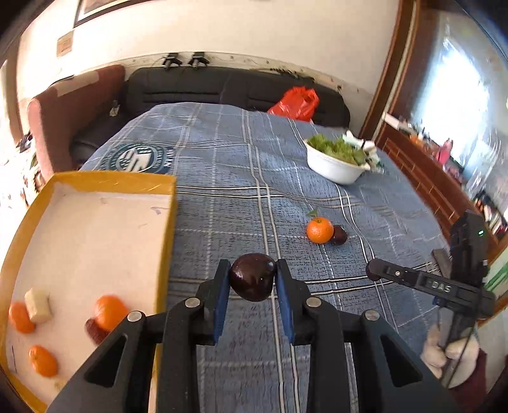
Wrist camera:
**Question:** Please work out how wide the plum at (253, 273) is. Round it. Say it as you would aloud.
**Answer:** One inch

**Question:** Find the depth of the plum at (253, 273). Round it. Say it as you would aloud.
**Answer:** Four inches

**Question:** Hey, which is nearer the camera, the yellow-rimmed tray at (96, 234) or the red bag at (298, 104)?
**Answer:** The yellow-rimmed tray

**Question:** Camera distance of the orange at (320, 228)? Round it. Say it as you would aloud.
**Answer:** Ten inches

